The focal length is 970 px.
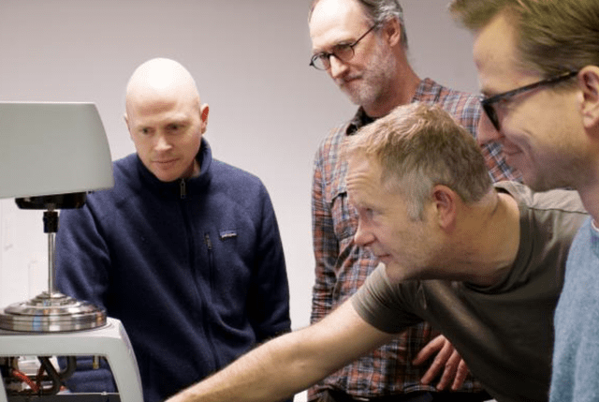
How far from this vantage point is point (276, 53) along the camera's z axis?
3.33 metres

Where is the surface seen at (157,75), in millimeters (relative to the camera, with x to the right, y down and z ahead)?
(-325, -287, 2228)

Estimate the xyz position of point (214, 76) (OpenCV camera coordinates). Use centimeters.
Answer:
(-29, -42, 330)

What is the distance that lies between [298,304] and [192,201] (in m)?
1.14

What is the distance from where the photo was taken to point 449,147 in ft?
5.55

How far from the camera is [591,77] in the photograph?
102cm

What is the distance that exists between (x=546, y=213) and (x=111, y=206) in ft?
3.34

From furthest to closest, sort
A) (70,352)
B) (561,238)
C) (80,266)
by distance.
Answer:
(80,266)
(561,238)
(70,352)

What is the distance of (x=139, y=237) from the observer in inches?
87.2

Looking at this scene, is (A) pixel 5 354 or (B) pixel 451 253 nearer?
(A) pixel 5 354

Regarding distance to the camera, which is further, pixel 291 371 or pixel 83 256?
pixel 83 256

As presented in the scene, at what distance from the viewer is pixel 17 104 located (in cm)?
134

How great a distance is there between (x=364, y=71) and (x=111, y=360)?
1.19 m

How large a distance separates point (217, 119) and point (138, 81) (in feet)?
3.49

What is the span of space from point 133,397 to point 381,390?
3.14ft

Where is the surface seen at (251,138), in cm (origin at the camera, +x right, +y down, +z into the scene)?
(-16, -21, 332)

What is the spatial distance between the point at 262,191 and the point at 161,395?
0.55 meters

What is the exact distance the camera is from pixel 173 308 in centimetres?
218

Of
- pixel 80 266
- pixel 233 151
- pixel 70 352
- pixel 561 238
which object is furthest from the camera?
pixel 233 151

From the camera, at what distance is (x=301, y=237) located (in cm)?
333

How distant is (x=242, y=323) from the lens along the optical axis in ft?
7.51

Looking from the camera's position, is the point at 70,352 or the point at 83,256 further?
the point at 83,256

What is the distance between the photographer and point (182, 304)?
86.9 inches
